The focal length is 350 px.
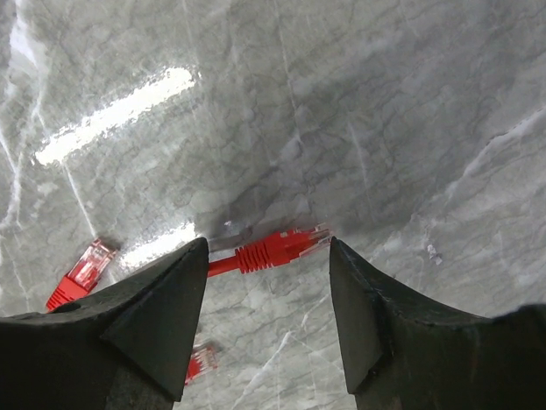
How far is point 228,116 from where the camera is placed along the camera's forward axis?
13.6cm

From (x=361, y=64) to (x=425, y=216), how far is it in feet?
0.24

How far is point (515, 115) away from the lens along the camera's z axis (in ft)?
0.44

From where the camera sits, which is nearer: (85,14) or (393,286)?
(393,286)

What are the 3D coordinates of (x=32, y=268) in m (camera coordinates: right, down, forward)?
(-0.116, 0.031, 0.167)

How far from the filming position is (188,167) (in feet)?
0.48

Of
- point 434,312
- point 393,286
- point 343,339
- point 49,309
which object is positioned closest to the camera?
point 434,312

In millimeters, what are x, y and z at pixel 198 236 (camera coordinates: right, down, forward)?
(-34, 14, 159)

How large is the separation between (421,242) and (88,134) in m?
0.15

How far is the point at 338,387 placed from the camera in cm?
20.1

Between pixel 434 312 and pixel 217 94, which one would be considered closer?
pixel 434 312

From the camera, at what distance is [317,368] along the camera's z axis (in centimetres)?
19.4

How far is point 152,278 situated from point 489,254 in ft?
0.50

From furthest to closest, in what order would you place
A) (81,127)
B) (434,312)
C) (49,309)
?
(49,309) > (81,127) > (434,312)

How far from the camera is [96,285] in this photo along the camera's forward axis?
0.17m

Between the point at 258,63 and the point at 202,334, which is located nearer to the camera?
the point at 258,63

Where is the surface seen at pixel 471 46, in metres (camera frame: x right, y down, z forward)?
(0.073, -0.058, 0.125)

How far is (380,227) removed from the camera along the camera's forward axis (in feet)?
0.51

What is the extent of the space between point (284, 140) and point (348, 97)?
0.03m

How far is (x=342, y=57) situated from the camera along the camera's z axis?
0.416 feet

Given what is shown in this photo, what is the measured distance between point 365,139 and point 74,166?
0.398 feet

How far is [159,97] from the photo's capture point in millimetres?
133

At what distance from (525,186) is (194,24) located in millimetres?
151
